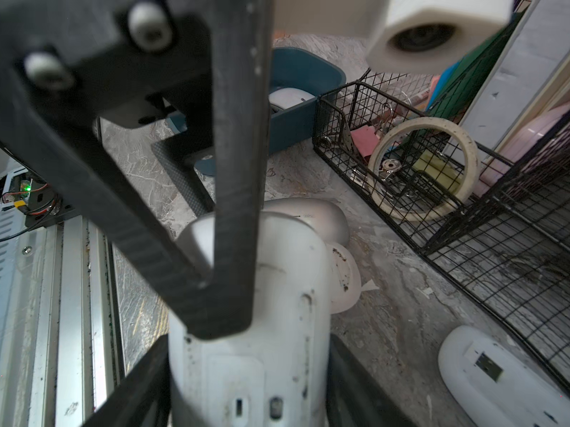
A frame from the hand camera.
### What's the straight distance from the surface at x=254, y=369 over to the mouse at pixel x=273, y=369 in centimetres?
It's about 0.5 cm.

### Looking at this photo, what's the depth of the mouse at pixel x=273, y=369 in centimetres?
6.7 cm from the camera.

### Estimate the camera's range to the surface at x=330, y=389. I need it in centimetres.
7.0 cm from the camera.

### Is the surface at x=324, y=133 further away from the camera than the surface at x=153, y=405?
yes

### Tell me if the surface at x=171, y=343 is farther away than the surface at x=528, y=66.
no

### farther from camera: the surface at x=469, y=388 or the surface at x=254, y=369?
The surface at x=469, y=388 is farther.

